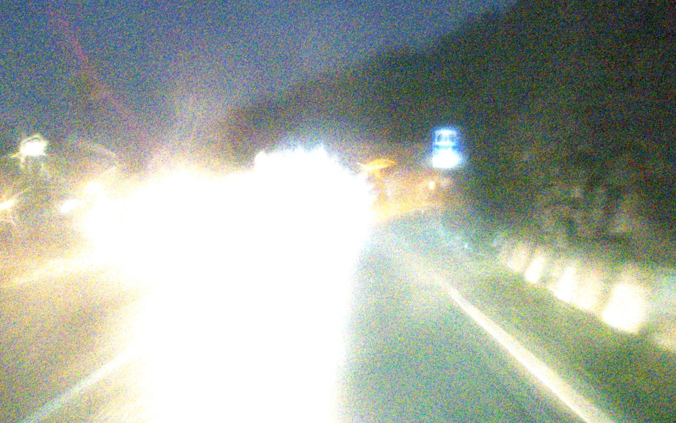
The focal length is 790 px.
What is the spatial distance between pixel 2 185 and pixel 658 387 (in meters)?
71.4

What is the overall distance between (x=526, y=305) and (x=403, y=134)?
15667 millimetres

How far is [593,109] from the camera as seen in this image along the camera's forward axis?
1304 cm

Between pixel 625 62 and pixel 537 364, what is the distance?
5882 millimetres

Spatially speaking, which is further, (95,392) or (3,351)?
(3,351)

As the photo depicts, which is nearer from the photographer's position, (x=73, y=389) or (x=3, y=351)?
(x=73, y=389)

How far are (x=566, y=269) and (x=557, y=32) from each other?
1043 cm

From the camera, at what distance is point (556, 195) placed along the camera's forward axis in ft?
44.9

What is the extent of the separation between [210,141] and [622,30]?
60.0m

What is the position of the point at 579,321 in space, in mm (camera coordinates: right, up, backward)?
(2806, -1214, -9143)

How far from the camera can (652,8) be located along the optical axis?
1313 cm

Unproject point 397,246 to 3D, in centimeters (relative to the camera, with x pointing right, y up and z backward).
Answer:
(194, -109, -2567)

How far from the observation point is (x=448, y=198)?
2564 centimetres

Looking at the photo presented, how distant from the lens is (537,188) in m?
15.7

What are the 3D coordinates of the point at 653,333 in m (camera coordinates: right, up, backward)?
(3.24, -1.20, -8.08)

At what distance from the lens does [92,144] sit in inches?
849

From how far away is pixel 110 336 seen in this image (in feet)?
28.5

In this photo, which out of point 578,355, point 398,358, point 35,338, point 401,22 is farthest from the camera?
point 401,22

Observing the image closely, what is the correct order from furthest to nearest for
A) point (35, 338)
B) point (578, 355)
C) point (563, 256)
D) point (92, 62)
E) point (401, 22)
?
point (401, 22) → point (92, 62) → point (563, 256) → point (35, 338) → point (578, 355)

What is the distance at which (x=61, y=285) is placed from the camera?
1314 centimetres

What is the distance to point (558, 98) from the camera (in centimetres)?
1597

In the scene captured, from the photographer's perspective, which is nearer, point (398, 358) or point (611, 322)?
point (398, 358)

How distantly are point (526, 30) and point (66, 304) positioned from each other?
1995 cm
